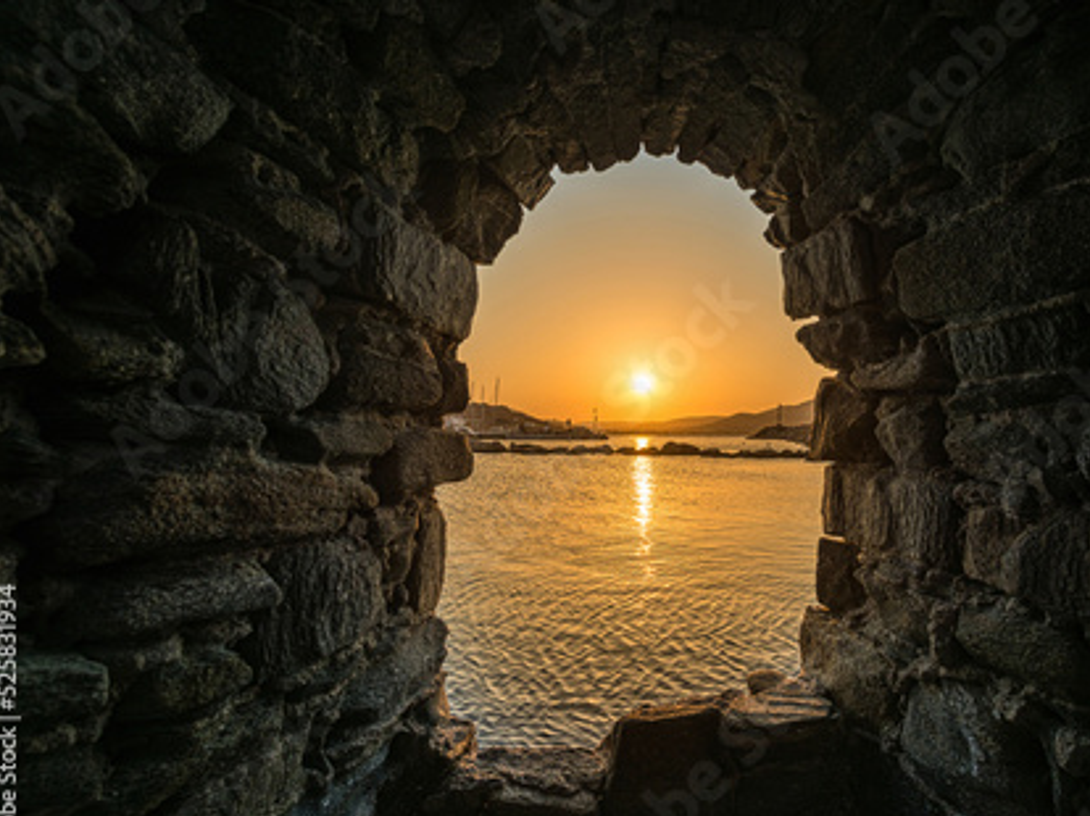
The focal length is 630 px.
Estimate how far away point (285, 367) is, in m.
0.944
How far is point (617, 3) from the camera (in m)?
1.102
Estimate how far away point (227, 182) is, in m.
0.894
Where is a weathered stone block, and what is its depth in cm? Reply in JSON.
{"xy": [193, 506], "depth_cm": 83.9}
